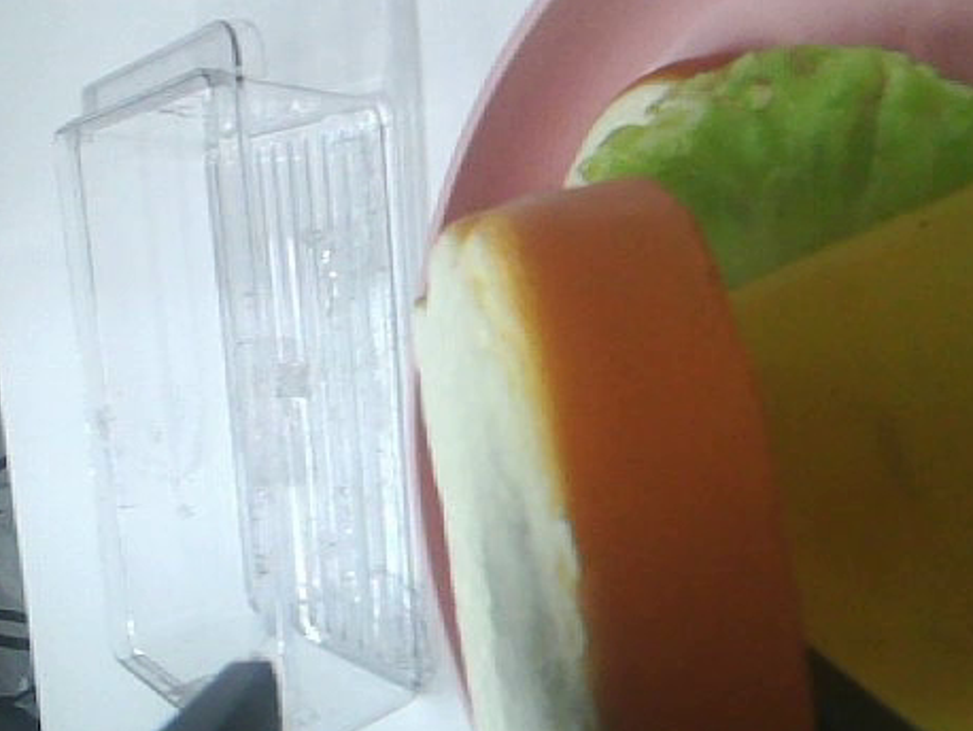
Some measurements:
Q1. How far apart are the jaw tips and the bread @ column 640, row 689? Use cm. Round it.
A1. 3

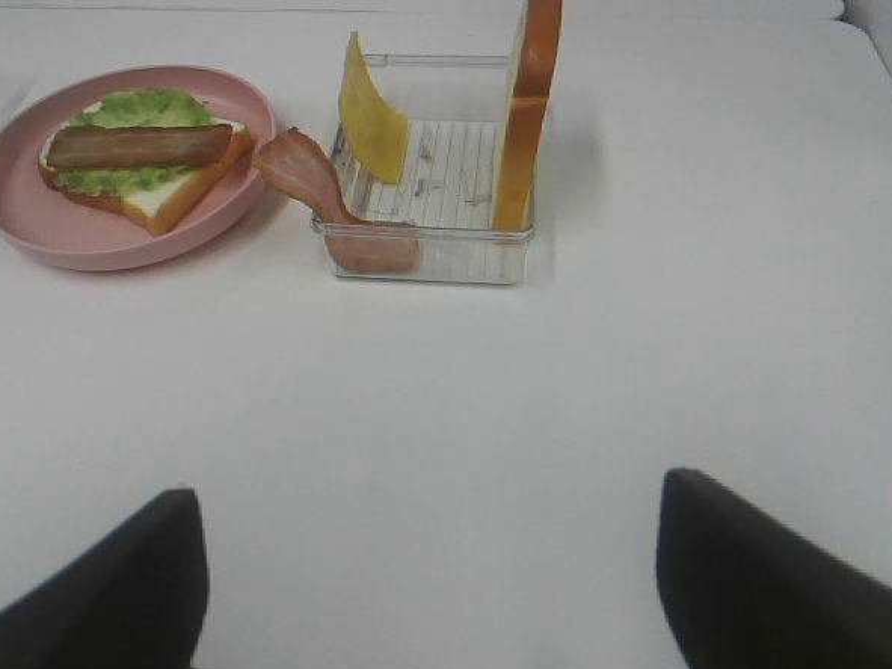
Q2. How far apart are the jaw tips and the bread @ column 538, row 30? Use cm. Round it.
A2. 35

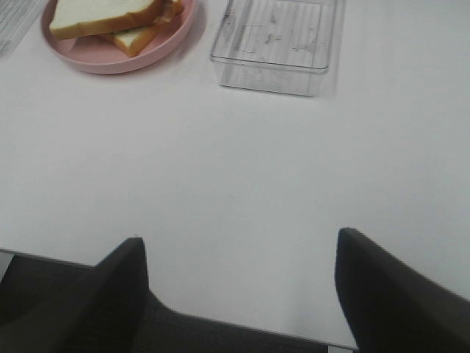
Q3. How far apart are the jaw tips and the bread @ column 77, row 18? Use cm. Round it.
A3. 43

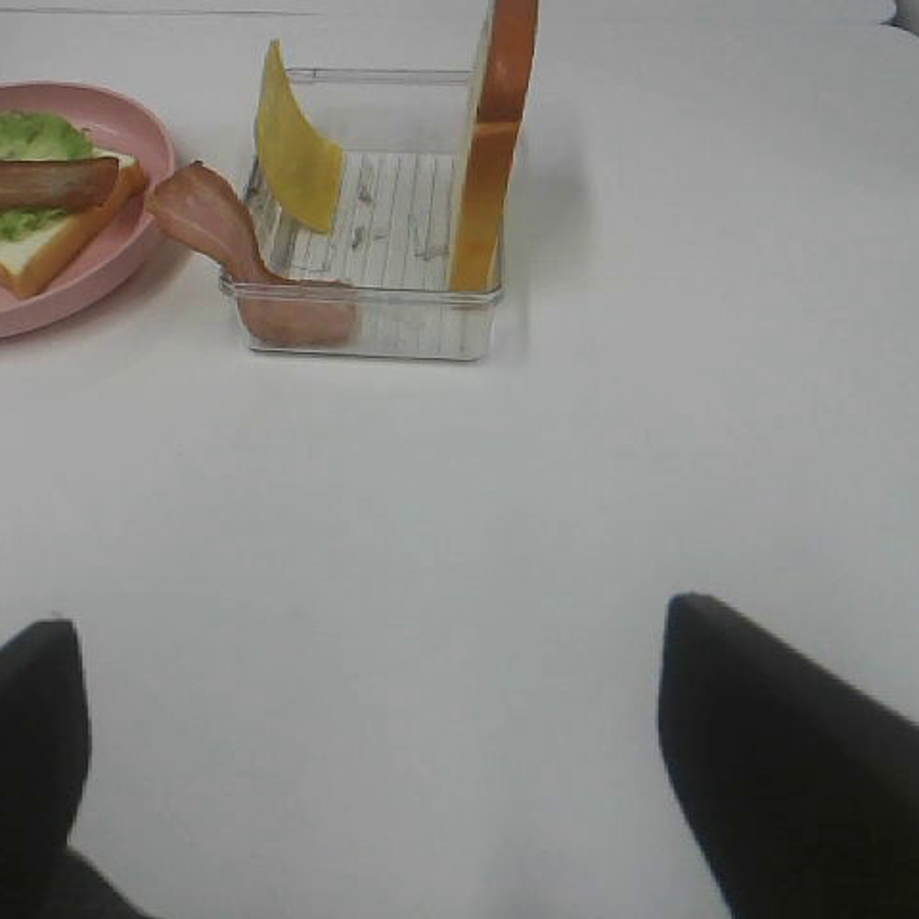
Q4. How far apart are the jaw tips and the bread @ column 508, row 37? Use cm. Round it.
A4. 35

